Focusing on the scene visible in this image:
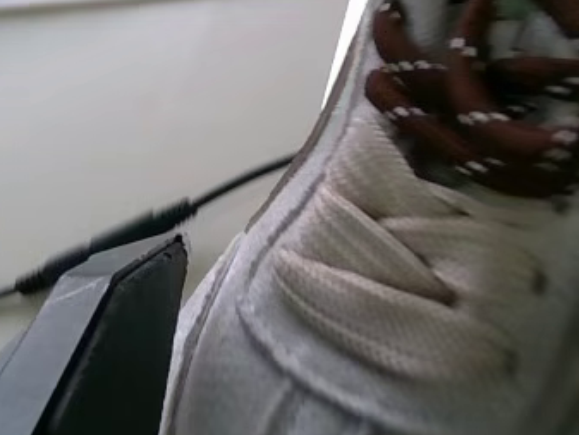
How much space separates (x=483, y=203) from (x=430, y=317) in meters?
0.02

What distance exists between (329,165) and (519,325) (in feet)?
0.11

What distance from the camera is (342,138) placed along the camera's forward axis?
9.6 centimetres

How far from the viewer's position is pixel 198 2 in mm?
284

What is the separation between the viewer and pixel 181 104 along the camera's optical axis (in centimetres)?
25.7

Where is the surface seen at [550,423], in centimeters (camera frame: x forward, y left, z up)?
(8.5, -3.4, -2.7)

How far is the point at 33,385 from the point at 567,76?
6.8 cm

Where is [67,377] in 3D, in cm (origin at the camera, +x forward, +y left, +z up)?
(6.8, 2.1, -1.6)

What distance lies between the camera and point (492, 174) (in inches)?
3.20

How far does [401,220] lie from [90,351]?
4.3 cm

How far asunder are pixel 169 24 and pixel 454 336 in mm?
232

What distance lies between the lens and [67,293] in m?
0.08

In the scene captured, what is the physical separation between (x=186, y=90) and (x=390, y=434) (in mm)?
202

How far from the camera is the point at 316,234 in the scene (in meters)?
0.10

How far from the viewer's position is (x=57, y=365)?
6.8 cm

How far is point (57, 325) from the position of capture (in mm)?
73

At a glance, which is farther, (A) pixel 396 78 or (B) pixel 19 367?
(A) pixel 396 78

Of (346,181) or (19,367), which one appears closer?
(19,367)

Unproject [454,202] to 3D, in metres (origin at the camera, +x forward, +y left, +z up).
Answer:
(0.085, -0.021, 0.002)

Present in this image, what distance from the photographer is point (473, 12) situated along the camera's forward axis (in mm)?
86
